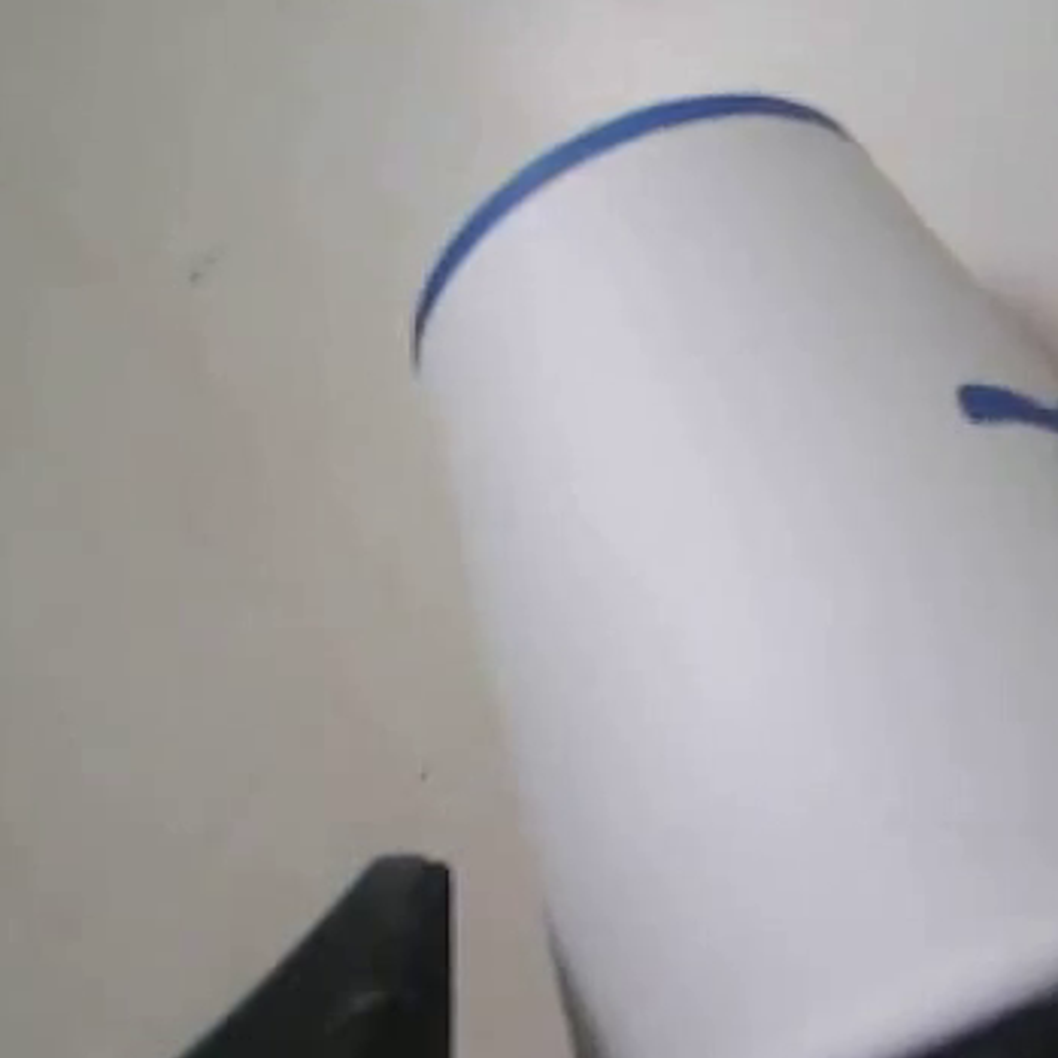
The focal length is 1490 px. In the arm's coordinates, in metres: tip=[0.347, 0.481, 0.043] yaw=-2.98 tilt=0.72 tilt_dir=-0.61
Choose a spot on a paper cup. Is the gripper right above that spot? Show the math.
Paper cup: pixel (877, 662)
Going straight down, the gripper lands at: (919, 902)
Gap right in the picture ≈ 0.027 m (measured in the arm's xy plane; from this camera angle, the point appears left of the landing spot)
Gap up in the picture ≈ 0.023 m
Picture right, in the arm's axes = (cos(yaw), sin(yaw)) = (cos(-2.98), sin(-2.98)) = (-0.987, -0.161)
Picture up, in the arm's axes = (-sin(yaw), cos(yaw)) = (0.161, -0.987)
Move = gap right × picture right + gap up × picture up = 0.027 × (-0.987, -0.161) + 0.023 × (0.161, -0.987) = (-0.023, -0.027) m
Goal = tip + move = (0.347, 0.481) + (-0.023, -0.027) = (0.324, 0.454) m
Distance to move = √((-0.023)² + (-0.027)²) = 0.035 m
Lined up (within 0.02 m)? 0.035 ≥ 0.02, so no
